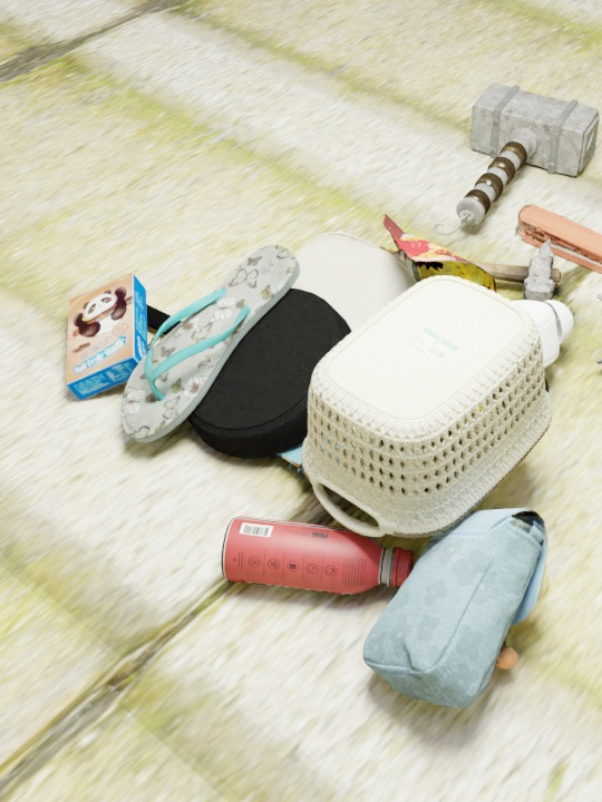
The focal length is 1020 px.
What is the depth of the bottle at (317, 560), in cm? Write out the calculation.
Edges: (222, 547), (412, 569)
Physical size ≈ 18.0 cm
Size in the image = √((412 - 222)² + (569 - 547)²) = 191 px
Distance = focal length · physical size / size in the image = 1020 · 18.0 / 191 = 96.1 cm
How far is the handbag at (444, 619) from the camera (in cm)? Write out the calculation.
Edges: (521, 507), (408, 696)
Physical size ≈ 19.5 cm
Size in the image = √((521 - 408)² + (696 - 507)²) = 220 px
Distance = focal length · physical size / size in the image = 1020 · 19.5 / 220 = 90.4 cm
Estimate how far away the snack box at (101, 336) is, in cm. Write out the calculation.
Edges: (107, 283), (106, 390)
Physical size ≈ 12.3 cm
Size in the image = √((107 - 106)² + (390 - 283)²) = 107 px
Distance = focal length · physical size / size in the image = 1020 · 12.3 / 107 = 117.3 cm
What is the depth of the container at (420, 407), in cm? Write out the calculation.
Edges: (307, 410), (552, 410)
Physical size ≈ 22.9 cm
Size in the image = 552 - 307 = 245 px
Distance = focal length · physical size / size in the image = 1020 · 22.9 / 245 = 95.3 cm
